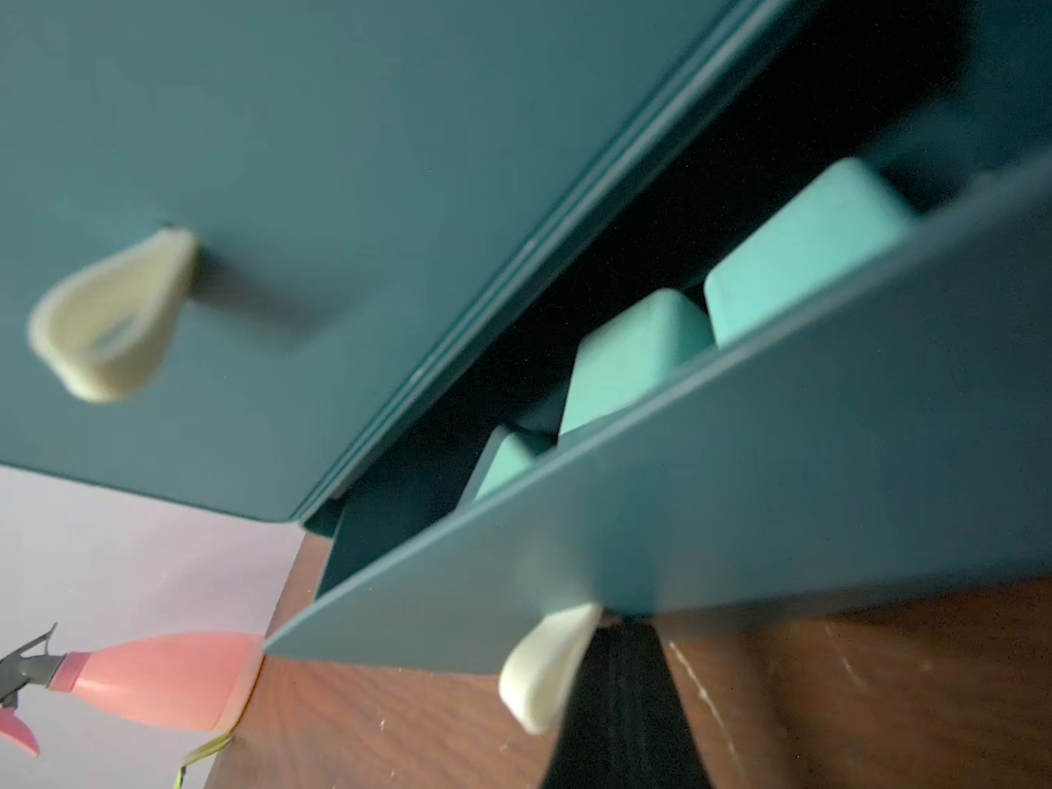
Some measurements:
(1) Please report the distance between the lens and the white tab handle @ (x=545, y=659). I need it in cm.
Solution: 7.9
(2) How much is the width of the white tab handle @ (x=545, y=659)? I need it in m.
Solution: 0.011
